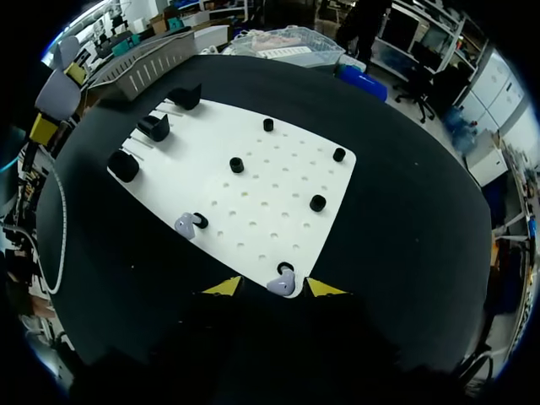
Question: Compute the depth of the earbud at (283, 284) in camera coordinates.
Answer: 101 millimeters

Question: At what distance from the camera does point (206, 278) appear?
Answer: 139 millimeters

Question: closer to camera: point (330, 71) or point (225, 136)?
Answer: point (225, 136)

